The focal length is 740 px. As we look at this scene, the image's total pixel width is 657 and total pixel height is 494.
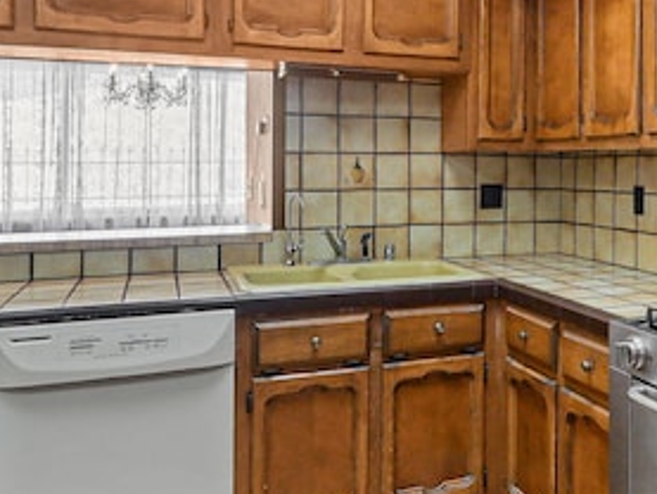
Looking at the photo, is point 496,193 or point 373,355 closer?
point 373,355

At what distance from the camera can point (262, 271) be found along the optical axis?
111 inches

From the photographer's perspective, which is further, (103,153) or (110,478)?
(103,153)

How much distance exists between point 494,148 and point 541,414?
1.05 m

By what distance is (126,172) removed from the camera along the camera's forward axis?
480 cm

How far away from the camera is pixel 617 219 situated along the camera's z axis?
270cm

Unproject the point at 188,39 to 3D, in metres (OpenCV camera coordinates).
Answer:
(-0.43, -0.68, 2.48)

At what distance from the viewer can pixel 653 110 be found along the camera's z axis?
2072 millimetres

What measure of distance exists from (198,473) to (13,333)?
0.65m

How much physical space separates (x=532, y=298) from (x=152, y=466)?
47.4 inches

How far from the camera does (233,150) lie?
14.6 feet

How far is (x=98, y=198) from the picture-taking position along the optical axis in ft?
16.0

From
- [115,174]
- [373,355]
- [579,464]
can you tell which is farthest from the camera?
[115,174]

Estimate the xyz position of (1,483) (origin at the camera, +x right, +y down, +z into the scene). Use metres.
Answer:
(-0.83, 0.61, 2.28)

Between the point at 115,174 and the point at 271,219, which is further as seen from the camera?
the point at 115,174

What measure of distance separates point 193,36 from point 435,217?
3.93 ft

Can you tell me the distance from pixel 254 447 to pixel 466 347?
0.73m

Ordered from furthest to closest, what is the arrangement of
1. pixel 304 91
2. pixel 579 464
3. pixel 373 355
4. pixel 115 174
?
pixel 115 174 → pixel 304 91 → pixel 373 355 → pixel 579 464

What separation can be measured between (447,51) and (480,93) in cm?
21

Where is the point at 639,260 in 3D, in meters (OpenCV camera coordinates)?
(1.14, 0.06, 2.57)

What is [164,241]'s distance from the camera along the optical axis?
2.78 m

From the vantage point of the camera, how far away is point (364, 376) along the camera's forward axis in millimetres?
2473

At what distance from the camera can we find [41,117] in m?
4.87
